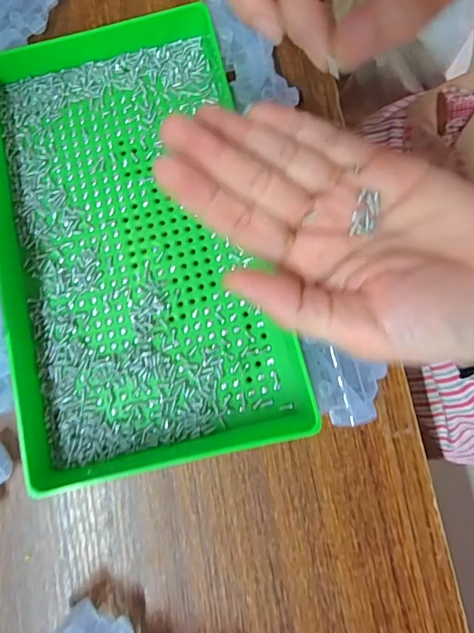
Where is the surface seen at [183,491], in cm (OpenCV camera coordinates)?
(-3.4, 9.5, 27.1)

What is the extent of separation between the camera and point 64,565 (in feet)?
0.877

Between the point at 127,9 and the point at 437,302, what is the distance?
269 millimetres

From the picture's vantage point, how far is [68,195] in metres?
0.247

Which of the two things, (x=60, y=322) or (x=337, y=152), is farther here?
(x=60, y=322)

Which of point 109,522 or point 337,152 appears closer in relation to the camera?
point 337,152

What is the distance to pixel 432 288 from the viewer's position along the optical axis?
17.0 cm

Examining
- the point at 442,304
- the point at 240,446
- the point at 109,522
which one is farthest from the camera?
the point at 109,522

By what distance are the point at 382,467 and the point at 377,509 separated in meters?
0.021

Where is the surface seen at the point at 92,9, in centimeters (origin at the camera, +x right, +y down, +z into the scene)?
(-10.1, -21.5, 25.6)

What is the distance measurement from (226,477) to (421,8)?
0.246 m

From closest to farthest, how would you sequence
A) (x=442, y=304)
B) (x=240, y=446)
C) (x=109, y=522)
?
(x=442, y=304)
(x=240, y=446)
(x=109, y=522)

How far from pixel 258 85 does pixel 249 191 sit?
10.9cm

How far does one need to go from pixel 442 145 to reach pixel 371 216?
0.250m

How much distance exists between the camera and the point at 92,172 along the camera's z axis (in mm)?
248

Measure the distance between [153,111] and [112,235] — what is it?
0.273 ft

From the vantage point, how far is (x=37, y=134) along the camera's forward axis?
24.5 cm

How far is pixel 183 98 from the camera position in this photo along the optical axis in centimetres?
24.9

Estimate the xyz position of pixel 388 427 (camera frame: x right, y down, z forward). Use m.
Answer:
(0.082, 0.056, 0.273)

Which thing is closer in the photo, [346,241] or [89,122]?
[346,241]

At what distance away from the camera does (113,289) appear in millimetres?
252

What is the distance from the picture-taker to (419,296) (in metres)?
0.169

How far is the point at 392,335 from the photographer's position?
0.171 m
